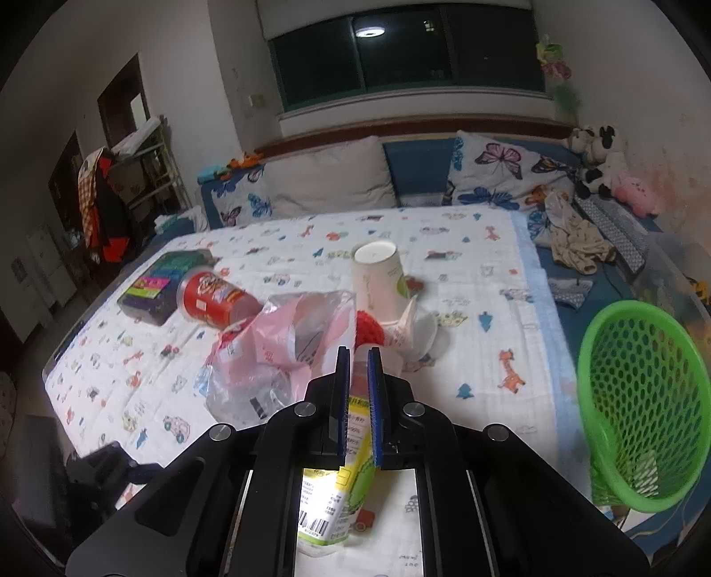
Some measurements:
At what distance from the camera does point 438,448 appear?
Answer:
2.4 inches
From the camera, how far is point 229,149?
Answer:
57.6 inches
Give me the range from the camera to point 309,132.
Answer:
65.2 inches
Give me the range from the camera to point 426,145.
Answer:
43.8 inches
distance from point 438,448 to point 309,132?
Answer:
77.5 inches
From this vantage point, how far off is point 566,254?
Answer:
30.2 inches
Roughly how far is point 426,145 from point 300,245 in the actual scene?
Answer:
36.1 inches
